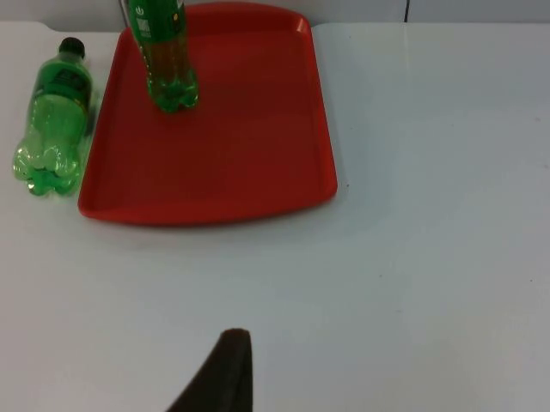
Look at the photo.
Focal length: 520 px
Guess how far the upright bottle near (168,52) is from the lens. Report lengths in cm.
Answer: approx. 55.3 centimetres
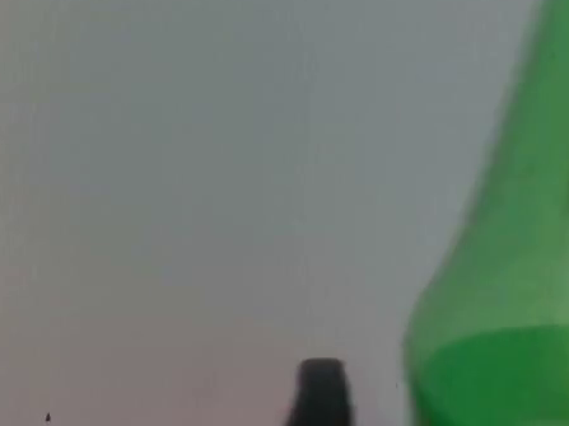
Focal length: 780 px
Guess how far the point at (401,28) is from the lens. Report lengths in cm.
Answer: approx. 31.1 centimetres
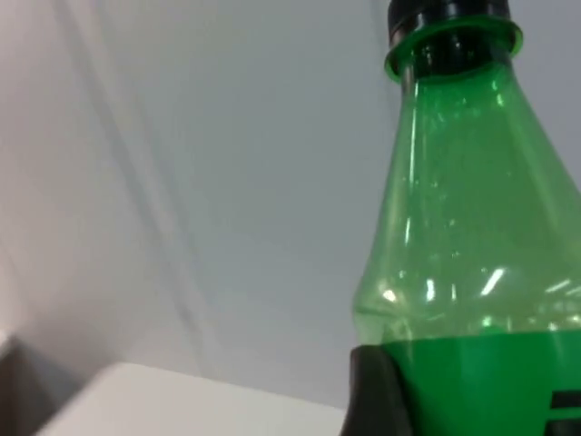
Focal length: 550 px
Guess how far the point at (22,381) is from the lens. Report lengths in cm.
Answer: approx. 121.4 centimetres
